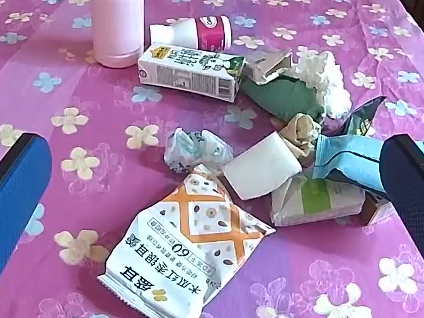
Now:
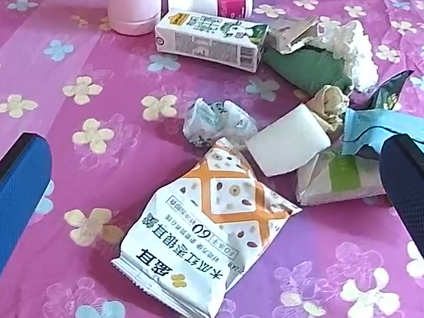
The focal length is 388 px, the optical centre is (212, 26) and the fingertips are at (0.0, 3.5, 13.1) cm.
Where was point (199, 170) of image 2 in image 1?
[177, 194]
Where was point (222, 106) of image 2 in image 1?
[200, 135]
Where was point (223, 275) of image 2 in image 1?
[201, 290]
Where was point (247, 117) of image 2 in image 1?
[224, 145]
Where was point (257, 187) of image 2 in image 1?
[233, 210]
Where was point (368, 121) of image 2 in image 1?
[338, 146]
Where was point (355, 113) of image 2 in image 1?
[327, 139]
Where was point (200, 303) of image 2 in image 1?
[180, 315]
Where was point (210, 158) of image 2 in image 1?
[188, 183]
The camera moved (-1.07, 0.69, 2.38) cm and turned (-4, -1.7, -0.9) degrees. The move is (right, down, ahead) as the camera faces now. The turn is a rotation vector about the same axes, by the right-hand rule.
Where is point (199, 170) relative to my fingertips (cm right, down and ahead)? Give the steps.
In image 1: (177, 194)
Lens distortion: too large to triangulate
Depth ≈ 26.6 cm
Right of the camera ≈ -0.9 cm
Down from the camera ≈ 10.4 cm
From the fingertips = (right, down, depth) - fingertips = (-0.9, 10.4, 26.6) - (0.0, 3.5, 13.1) = (-0.9, 6.9, 13.5) cm
Between the fingers? no
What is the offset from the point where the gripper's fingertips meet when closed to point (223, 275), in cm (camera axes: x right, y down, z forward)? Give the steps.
In image 1: (201, 290)
Lens distortion: too large to triangulate
Depth ≈ 21.6 cm
Right of the camera ≈ 0.7 cm
Down from the camera ≈ 16.3 cm
From the fingertips = (right, down, depth) - fingertips = (0.7, 16.3, 21.6) - (0.0, 3.5, 13.1) = (0.7, 12.8, 8.5) cm
Between the fingers? no
